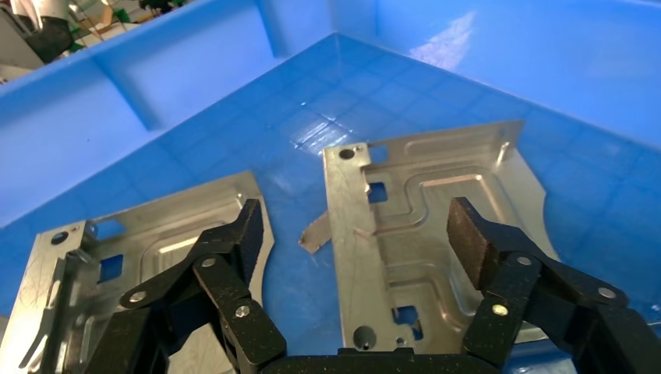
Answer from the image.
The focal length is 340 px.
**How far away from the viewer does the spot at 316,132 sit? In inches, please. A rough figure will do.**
About 13 in.

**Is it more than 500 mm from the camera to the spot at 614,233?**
No.

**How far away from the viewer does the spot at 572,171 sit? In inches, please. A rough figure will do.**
About 10 in.

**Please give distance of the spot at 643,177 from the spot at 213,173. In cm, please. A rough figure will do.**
About 34 cm.

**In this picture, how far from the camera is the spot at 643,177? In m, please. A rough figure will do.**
About 0.24 m.

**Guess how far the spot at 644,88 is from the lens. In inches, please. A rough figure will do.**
About 10 in.

